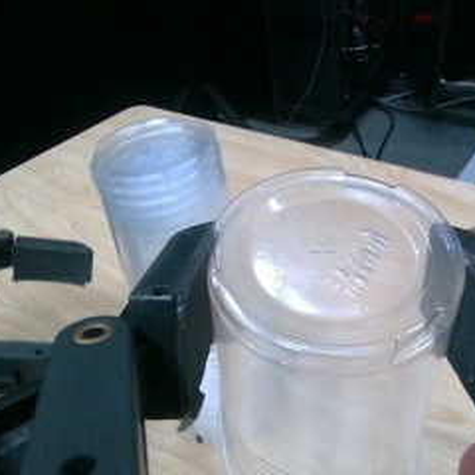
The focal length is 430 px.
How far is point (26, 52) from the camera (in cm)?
96.6
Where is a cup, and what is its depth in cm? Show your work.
Location: (157, 163)
Edges: (108, 213), (224, 175)
Span in pixels = √((224 - 108)² + (213 - 175)²) = 122 px
True span ≈ 4.7 cm
Depth = focal length × true span / span in pixels = 430 × 4.7 / 122 = 16.6 cm
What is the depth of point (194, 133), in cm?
16.9
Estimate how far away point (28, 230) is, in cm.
44.4
